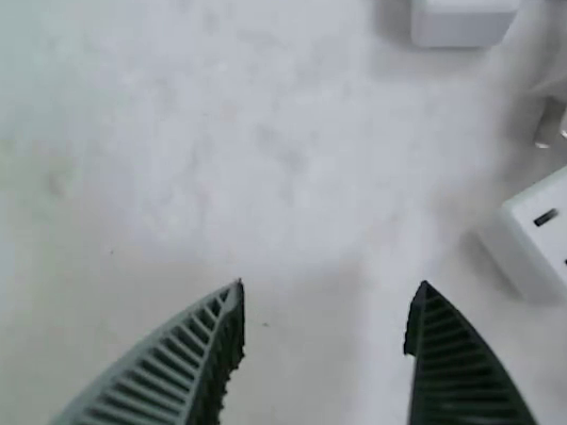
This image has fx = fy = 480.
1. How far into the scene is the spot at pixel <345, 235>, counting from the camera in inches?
5.9 inches.
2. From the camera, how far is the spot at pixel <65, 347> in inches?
6.1 inches.
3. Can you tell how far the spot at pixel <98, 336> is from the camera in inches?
6.0 inches.
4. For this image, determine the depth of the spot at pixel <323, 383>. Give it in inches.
5.5 inches.
